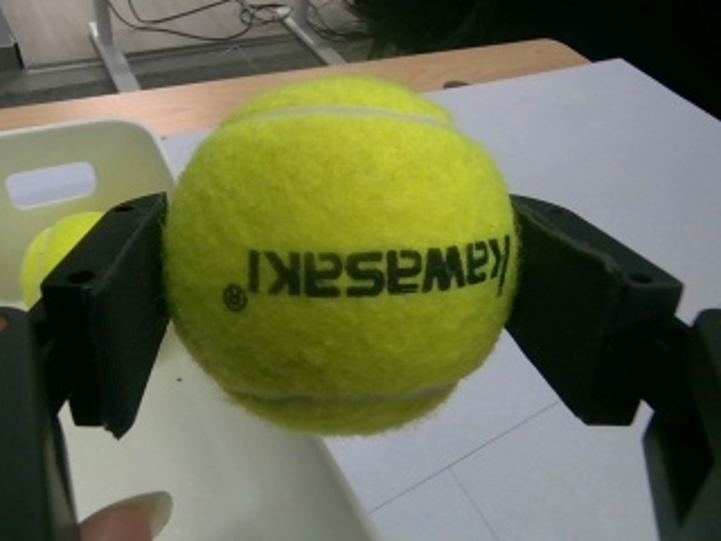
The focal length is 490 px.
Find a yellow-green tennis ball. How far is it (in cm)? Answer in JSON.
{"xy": [339, 264], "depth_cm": 6.3}
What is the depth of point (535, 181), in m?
0.421
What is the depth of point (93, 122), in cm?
23.5
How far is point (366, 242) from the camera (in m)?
0.062
